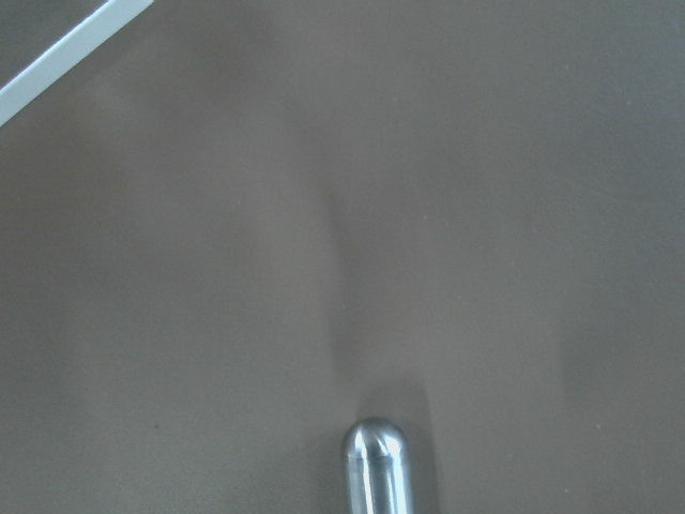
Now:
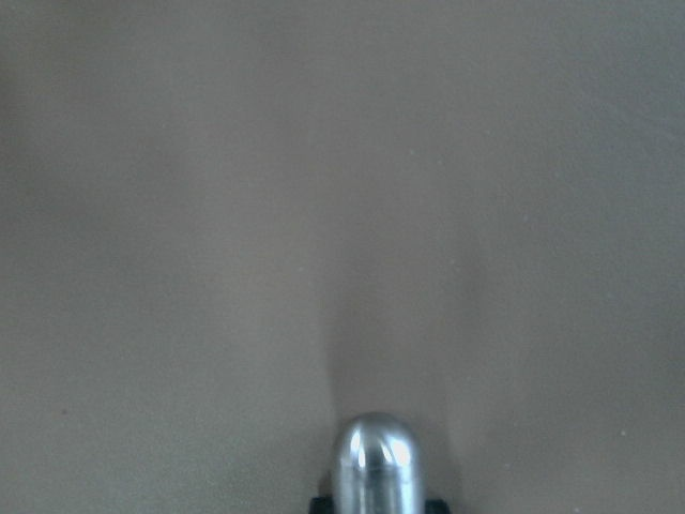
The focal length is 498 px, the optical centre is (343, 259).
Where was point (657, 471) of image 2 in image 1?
[627, 458]
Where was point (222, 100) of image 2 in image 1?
[282, 182]
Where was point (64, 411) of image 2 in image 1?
[156, 425]
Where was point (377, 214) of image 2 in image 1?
[401, 264]
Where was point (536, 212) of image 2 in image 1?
[520, 259]
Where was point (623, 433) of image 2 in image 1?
[598, 427]
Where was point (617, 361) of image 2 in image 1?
[589, 371]
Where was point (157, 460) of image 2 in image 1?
[231, 463]
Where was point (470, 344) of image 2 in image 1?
[475, 361]
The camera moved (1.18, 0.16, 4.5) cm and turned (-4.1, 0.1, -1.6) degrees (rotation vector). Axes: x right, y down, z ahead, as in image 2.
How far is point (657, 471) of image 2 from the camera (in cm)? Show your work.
In image 1: (627, 458)
Lens distortion: small
With the camera's turn undone = (627, 458) rotated by (4.1, -0.1, 1.6) degrees = (613, 425)
Disparity in y = 425 - 471 = -46 px
Pixels from centre = 425 - 259 = 166 px
Depth = (focal length × move down - pixels from centre × move ahead) / disparity = (498 × 0.16 - 166 × 4.5) / (-46) = (79.68 - 747) / (-46) = -667.32 / (-46) = 14.5 cm
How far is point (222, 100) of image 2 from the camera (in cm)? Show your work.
In image 1: (282, 182)
Lens distortion: small
With the camera's turn undone = (282, 182) rotated by (4.1, -0.1, 1.6) degrees = (283, 143)
Disparity in x = 283 - 222 = 61 px
Pixels from centre = 283 - 343 = -60 px
Depth = (focal length × move right - pixels from centre × move ahead) / disparity = (498 × 1.18 - (-60) × 4.5) / 61 = (587.64 - (-270)) / 61 = 857.64 / 61 = 14.1 cm
